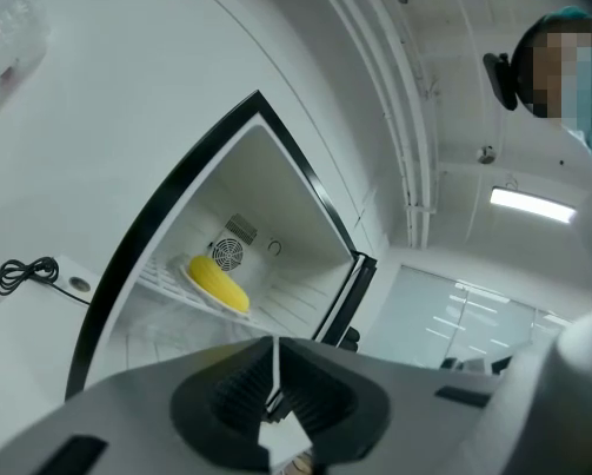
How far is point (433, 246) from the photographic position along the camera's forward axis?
2.534 m

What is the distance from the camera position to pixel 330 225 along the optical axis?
33.8 centimetres

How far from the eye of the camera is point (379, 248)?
2.561m

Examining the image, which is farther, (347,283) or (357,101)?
(357,101)

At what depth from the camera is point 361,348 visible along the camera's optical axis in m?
2.321

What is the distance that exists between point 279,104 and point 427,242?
2943 mm

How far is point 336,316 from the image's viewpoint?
39.0 cm

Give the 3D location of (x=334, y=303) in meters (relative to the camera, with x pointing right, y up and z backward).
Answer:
(0.094, -0.156, -0.402)

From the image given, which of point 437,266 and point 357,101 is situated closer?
point 357,101

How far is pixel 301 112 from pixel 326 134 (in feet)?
0.941

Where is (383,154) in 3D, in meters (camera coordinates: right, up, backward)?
(1.113, 1.052, -2.079)

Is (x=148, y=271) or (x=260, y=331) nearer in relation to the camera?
(x=148, y=271)

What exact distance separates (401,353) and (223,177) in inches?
115.84

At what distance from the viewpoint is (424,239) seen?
241.2cm

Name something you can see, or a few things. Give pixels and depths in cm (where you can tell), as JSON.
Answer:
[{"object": "black cable", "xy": [28, 274]}, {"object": "yellow corn", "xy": [219, 283], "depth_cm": 28.1}]

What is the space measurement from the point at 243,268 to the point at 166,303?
0.683 ft

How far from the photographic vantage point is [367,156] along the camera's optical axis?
1809 mm

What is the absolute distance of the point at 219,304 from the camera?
236 mm
